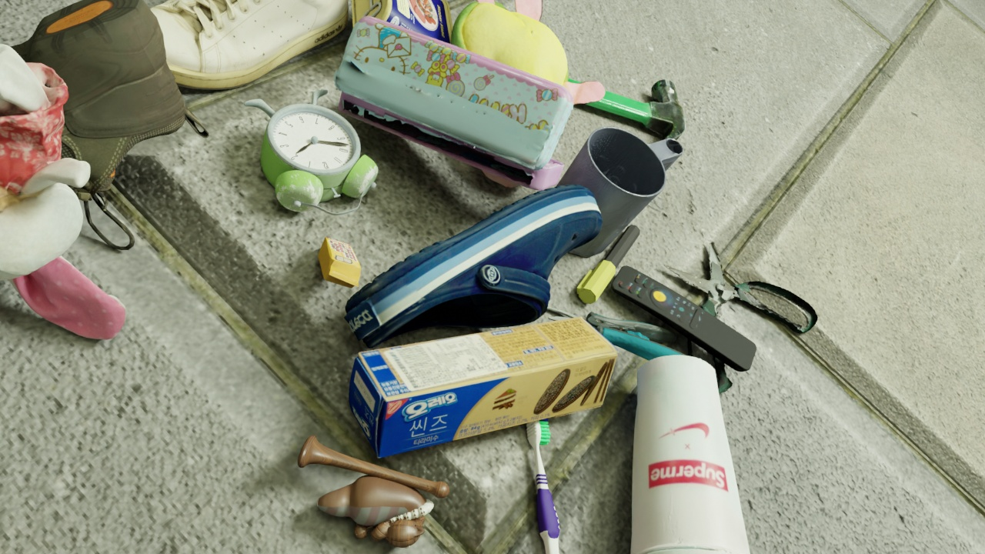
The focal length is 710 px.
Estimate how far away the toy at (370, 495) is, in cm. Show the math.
Edge pixels: (302, 446), (446, 497)
Physical size across the line of sight ~ 10.2 cm
Size in pixels = sqrt((446 - 302)**2 + (497 - 446)**2) = 153 px
Depth = focal length * physical size / size in pixels = 710 * 10.2 / 153 = 47.3 cm
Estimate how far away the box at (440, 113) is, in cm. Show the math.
Edge pixels: (335, 78), (560, 164)
Physical size across the line of sight ~ 21.4 cm
Size in pixels = sqrt((560 - 335)**2 + (164 - 78)**2) = 241 px
Depth = focal length * physical size / size in pixels = 710 * 21.4 / 241 = 63.0 cm
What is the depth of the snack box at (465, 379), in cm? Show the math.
Edge pixels: (349, 409), (616, 355)
Physical size across the line of sight ~ 21.0 cm
Size in pixels = sqrt((616 - 349)**2 + (409 - 355)**2) = 272 px
Depth = focal length * physical size / size in pixels = 710 * 21.0 / 272 = 54.8 cm
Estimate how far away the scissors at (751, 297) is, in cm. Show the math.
Edge pixels: (661, 269), (728, 389)
Physical size across the line of sight ~ 14.4 cm
Size in pixels = sqrt((728 - 661)**2 + (389 - 269)**2) = 137 px
Depth = focal length * physical size / size in pixels = 710 * 14.4 / 137 = 74.6 cm
